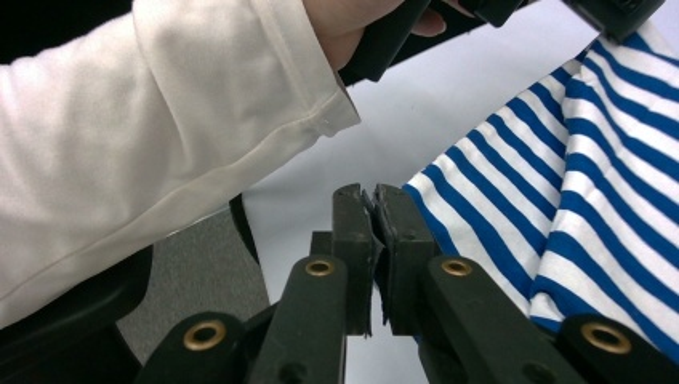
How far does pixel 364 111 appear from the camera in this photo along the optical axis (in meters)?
0.290

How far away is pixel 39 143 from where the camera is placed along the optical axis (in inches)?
5.58

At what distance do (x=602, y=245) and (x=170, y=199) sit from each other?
0.215 metres

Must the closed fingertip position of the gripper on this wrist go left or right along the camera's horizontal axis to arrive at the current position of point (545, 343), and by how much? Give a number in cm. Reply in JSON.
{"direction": "right", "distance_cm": 2.3}

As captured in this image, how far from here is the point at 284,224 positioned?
0.772ft

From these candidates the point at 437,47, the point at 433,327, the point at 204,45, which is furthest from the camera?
the point at 437,47

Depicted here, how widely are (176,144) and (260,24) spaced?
2.56 inches

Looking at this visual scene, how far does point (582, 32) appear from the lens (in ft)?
0.927

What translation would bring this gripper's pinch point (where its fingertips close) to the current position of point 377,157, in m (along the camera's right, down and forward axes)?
(0.019, -0.033, 0.139)

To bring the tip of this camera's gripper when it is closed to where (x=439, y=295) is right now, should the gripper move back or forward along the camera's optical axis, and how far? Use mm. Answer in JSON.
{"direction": "back", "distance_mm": 46}

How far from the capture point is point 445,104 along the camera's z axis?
268 millimetres

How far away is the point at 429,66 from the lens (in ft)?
1.006

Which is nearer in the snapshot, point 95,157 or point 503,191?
point 95,157

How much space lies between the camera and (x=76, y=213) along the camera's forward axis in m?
0.156

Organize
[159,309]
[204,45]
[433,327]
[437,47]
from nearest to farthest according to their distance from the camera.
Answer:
[433,327] < [204,45] < [437,47] < [159,309]

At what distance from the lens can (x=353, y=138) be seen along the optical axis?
0.893 feet

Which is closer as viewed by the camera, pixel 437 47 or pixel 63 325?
pixel 63 325

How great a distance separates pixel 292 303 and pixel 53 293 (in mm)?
180

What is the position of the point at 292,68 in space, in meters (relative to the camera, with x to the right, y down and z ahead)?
(-0.020, -0.054, 0.150)

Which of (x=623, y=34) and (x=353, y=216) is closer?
(x=353, y=216)

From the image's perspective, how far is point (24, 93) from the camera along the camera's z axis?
142mm

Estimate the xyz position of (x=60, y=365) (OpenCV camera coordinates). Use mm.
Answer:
(-177, 110, 220)

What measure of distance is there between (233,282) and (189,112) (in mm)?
1073

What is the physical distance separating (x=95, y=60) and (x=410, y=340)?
186mm

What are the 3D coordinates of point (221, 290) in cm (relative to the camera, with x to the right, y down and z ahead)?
(-37.7, 31.8, 112.3)

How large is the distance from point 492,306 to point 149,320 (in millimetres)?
1300

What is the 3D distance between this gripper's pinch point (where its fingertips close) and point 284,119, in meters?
0.075
